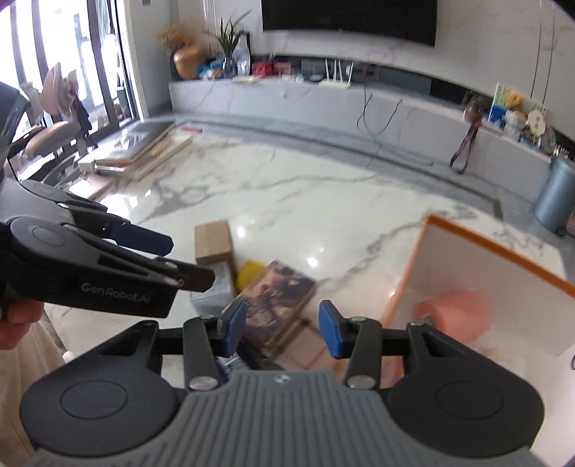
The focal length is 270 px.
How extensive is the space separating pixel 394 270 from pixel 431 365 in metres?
0.297

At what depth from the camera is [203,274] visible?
17.8 centimetres

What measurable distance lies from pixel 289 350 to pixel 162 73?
2894 millimetres

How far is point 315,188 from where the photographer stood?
1.556ft

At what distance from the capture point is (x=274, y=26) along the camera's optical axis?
147.4 centimetres

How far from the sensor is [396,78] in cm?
143.1

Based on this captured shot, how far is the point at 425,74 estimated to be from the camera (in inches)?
50.92

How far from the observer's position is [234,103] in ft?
6.354

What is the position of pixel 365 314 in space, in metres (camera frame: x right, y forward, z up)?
(0.094, 0.293, -0.082)

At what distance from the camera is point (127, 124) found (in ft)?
7.396

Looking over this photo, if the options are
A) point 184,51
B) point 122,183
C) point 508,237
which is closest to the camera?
point 508,237

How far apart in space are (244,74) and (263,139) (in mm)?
778

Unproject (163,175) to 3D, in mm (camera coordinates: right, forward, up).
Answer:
(-264, 541, 149)

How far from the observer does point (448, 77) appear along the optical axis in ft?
3.972

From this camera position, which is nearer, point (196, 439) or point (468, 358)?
point (196, 439)

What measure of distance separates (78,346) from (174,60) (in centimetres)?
259.4

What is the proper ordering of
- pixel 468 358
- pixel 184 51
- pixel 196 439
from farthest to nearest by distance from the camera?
pixel 184 51 → pixel 468 358 → pixel 196 439

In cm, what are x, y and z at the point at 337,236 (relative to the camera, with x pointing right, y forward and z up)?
(7.8, 38.4, 0.9)

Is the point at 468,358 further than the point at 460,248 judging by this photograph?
No

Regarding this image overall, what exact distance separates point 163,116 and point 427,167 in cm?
231.9

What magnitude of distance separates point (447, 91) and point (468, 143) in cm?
40.5

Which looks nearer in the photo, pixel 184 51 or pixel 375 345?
pixel 375 345

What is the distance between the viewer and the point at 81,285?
0.082 m
